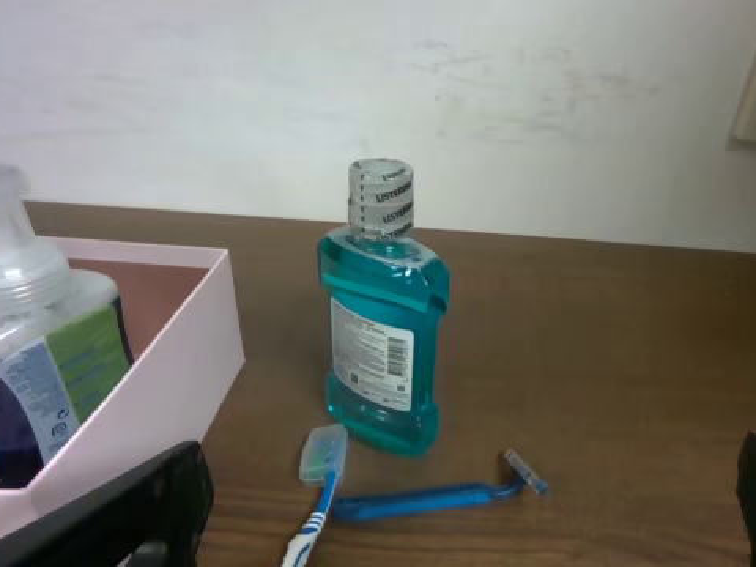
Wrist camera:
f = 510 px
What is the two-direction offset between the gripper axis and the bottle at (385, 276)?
0.035 m to the left, 0.031 m down
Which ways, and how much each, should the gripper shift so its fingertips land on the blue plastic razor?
0.051 m to the left, 0.149 m down, 0.122 m forward
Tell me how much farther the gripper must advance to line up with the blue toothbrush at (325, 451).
around 0.154 m
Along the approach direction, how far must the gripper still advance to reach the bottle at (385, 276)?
around 0.157 m
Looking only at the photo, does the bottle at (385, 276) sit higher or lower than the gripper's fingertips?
higher
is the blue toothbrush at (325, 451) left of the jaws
yes
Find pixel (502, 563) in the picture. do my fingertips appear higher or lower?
higher
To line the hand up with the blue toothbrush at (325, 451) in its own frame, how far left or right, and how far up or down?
0.076 m to the left, 0.139 m down
